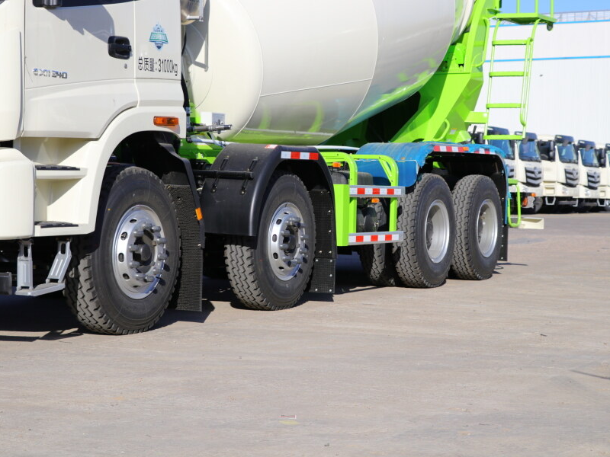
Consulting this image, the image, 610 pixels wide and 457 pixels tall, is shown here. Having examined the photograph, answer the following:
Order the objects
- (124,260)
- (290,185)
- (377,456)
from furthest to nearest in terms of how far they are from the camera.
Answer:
(290,185)
(124,260)
(377,456)

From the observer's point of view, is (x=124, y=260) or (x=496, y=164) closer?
(x=124, y=260)

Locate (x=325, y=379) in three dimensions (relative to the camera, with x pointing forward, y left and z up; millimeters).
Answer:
(5714, -110, -825)

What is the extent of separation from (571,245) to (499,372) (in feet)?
38.3

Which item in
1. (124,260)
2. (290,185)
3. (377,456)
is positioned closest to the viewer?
(377,456)

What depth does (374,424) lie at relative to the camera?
4708 millimetres

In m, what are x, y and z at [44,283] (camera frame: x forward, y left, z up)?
(6.53, 1.62, -0.34)

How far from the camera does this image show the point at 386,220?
10078mm

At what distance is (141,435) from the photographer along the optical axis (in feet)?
14.6

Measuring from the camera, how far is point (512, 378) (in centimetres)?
586

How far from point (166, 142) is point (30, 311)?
6.60 ft

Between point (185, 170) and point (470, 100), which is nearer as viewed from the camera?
point (185, 170)

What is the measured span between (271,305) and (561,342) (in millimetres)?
2374

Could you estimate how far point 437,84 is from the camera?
11.9 meters

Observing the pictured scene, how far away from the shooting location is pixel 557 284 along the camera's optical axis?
11128mm

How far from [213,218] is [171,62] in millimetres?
1233

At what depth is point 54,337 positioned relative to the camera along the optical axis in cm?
705

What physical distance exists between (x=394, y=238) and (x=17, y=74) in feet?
15.3

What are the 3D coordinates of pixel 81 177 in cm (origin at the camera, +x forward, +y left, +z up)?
(656, 140, 32)

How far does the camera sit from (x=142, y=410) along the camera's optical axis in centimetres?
490

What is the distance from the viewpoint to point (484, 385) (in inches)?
222

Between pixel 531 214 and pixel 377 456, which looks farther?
pixel 531 214

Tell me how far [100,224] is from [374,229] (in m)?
3.75
